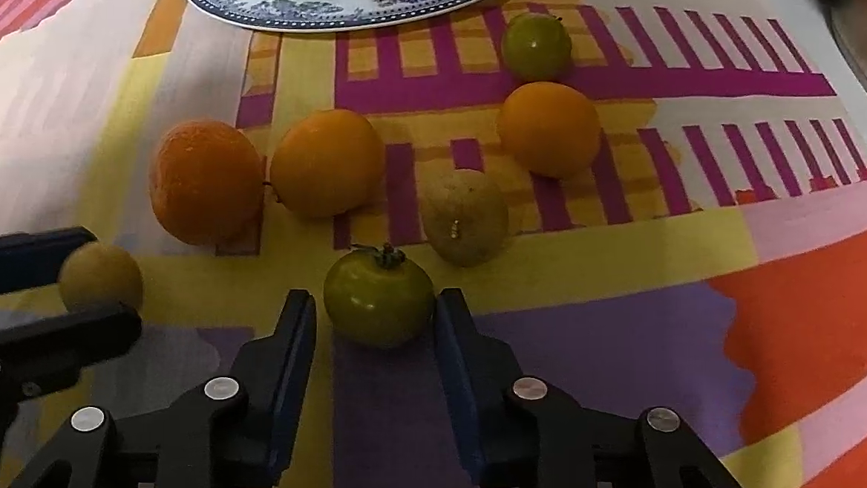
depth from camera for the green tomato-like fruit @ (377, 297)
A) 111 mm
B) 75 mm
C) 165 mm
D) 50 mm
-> A)
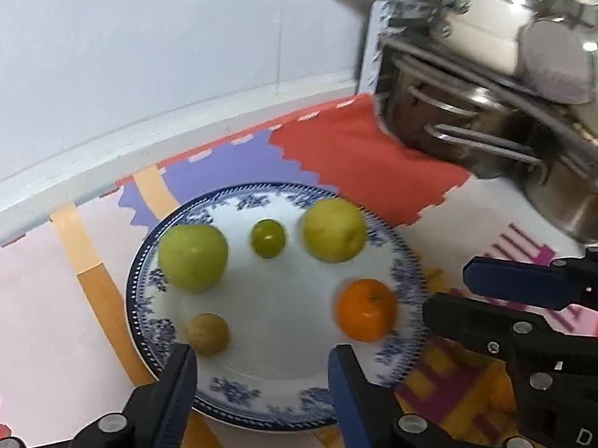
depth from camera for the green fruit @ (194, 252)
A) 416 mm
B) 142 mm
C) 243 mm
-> C)
